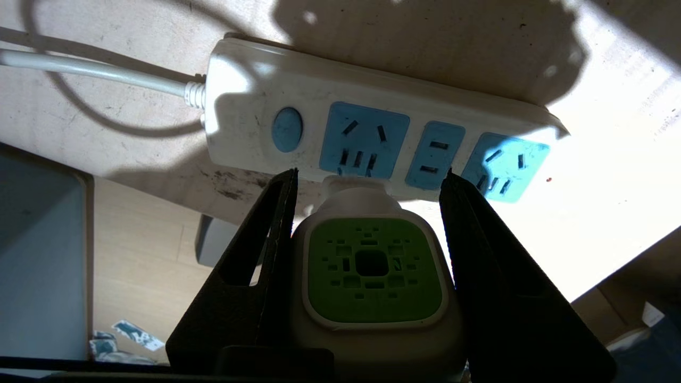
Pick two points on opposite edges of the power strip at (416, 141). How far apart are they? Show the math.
Actual size ~ 15.1 cm
Opposite edges: (206, 96), (538, 168)
Size in the image = sqrt((538 - 206)**2 + (168 - 96)**2) = 340 px
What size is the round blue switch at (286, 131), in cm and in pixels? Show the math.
Actual size ~ 2.0 cm
Opposite edges: (284, 151), (290, 107)
Size in the image = sqrt((290 - 284)**2 + (151 - 107)**2) = 44 px
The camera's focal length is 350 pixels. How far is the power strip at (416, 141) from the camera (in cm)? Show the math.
Distance from the camera = focal length * actual size / size in the image = 350 * 15.1 / 340 = 15.5 cm
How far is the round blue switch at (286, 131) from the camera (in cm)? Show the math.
Distance from the camera = focal length * actual size / size in the image = 350 * 2.0 / 44 = 15.9 cm
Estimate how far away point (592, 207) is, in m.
0.209
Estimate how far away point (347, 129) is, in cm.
15.2
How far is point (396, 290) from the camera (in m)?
0.085
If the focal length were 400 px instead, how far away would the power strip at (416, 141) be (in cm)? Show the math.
Distance from the camera = focal length * actual size / size in the image = 400 * 15.1 / 340 = 17.8 cm
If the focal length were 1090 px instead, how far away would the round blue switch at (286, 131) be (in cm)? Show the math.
Distance from the camera = focal length * actual size / size in the image = 1090 * 2.0 / 44 = 49.5 cm
